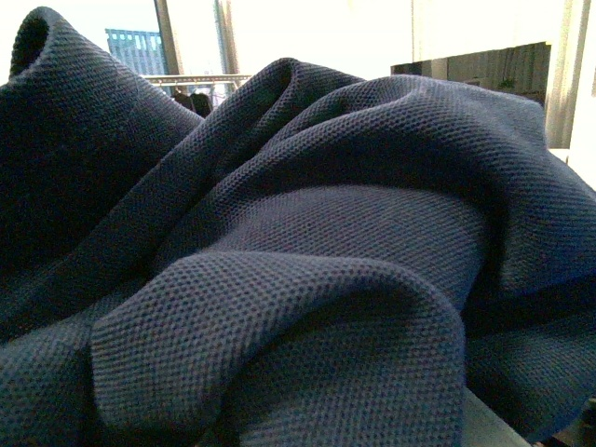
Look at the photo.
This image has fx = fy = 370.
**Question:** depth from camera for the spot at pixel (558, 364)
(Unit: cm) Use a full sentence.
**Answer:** Looking through the camera, the spot at pixel (558, 364) is about 7.8 centimetres away.

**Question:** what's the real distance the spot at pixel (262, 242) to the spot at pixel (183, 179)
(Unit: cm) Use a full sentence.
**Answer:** Taking depth into account, the spot at pixel (262, 242) and the spot at pixel (183, 179) are 2.1 centimetres apart.

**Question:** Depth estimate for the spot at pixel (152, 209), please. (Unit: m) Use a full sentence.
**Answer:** Looking through the camera, the spot at pixel (152, 209) is about 0.072 metres away.

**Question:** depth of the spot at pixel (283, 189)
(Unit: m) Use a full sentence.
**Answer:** In this image, the depth of the spot at pixel (283, 189) is roughly 0.070 metres.

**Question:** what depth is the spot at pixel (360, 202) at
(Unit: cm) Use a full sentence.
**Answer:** Measured from the camera, the spot at pixel (360, 202) is 6.6 centimetres away.

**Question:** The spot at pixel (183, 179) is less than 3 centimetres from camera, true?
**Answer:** No

